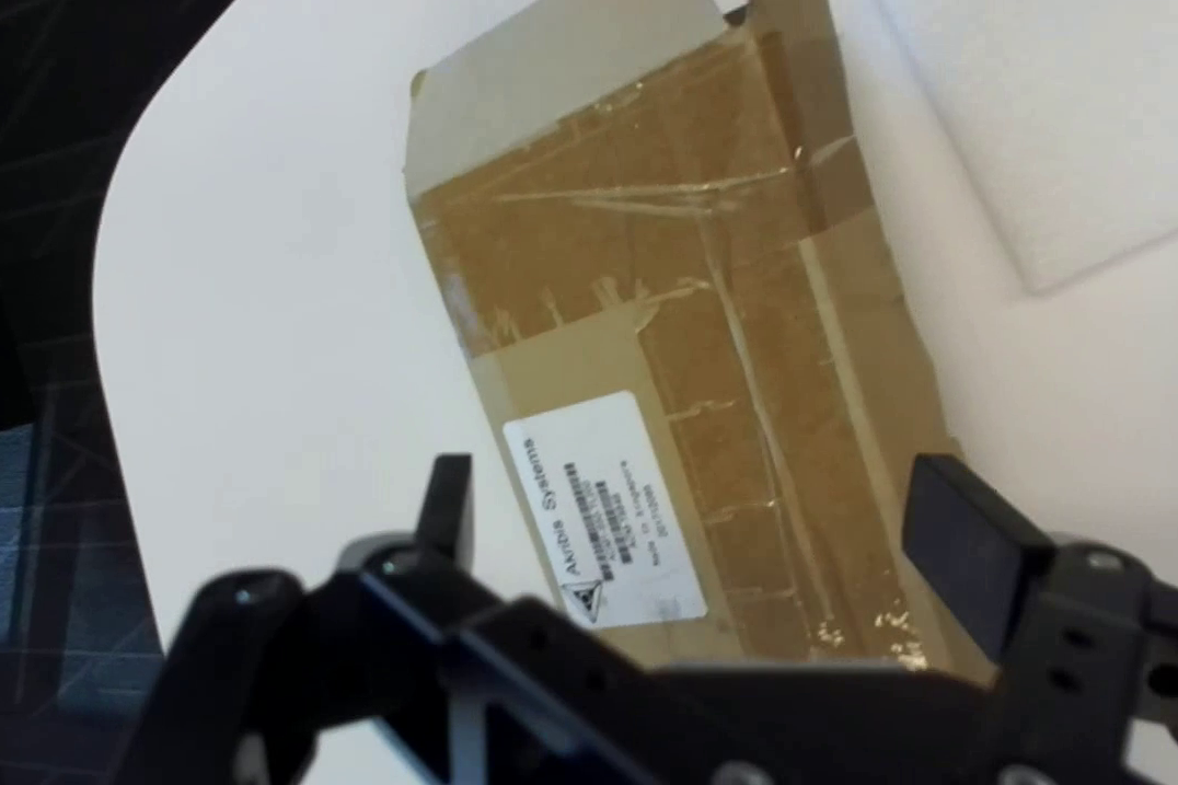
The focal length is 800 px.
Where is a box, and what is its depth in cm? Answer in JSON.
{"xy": [634, 173], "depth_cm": 21.6}
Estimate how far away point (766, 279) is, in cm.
20.8
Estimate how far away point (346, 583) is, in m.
0.118
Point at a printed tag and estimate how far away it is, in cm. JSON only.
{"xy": [580, 447], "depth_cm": 25.1}
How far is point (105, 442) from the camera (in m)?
1.403
